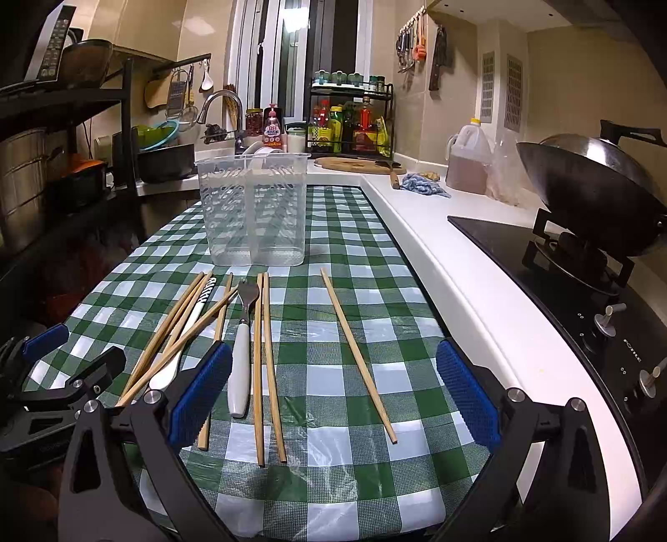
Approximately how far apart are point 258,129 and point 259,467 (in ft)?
4.554

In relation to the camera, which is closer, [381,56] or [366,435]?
[366,435]

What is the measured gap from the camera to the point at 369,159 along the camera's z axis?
1.001 m

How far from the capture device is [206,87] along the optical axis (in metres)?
0.965

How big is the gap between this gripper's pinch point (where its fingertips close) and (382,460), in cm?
9.9

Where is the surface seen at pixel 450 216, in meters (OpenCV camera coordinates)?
(0.211, -0.102, 0.418)

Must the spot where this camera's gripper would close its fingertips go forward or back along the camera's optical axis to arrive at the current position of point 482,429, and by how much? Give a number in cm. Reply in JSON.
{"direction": "back", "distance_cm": 7.1}

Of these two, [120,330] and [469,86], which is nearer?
[120,330]

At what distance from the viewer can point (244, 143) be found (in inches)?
42.28

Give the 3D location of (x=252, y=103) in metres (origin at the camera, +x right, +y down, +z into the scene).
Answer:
(-0.457, -0.963, 1.170)

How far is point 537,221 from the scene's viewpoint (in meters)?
0.362

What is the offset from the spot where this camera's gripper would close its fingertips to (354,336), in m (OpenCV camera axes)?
(0.020, 0.026, 0.117)

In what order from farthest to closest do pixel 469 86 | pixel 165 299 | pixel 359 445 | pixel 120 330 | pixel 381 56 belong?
pixel 381 56 > pixel 469 86 > pixel 165 299 > pixel 120 330 > pixel 359 445

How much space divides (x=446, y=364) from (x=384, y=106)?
132.9 cm

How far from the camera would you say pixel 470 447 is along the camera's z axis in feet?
0.460

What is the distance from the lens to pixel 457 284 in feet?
0.766

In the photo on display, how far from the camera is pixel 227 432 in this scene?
0.150 m

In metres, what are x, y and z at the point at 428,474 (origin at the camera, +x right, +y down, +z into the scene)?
(0.066, 0.139, 0.127)

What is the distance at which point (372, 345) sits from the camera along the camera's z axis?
23.8cm

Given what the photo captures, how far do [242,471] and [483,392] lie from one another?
0.511ft

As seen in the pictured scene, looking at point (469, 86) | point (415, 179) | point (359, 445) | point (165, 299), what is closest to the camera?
point (359, 445)

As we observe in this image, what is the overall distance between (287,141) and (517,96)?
1051 millimetres

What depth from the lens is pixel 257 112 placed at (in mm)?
1107

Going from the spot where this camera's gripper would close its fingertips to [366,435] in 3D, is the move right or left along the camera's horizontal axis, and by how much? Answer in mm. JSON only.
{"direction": "right", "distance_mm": 23}

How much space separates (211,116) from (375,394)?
1452 millimetres

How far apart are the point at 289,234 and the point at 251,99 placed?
1304 mm

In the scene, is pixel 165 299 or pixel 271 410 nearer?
pixel 271 410
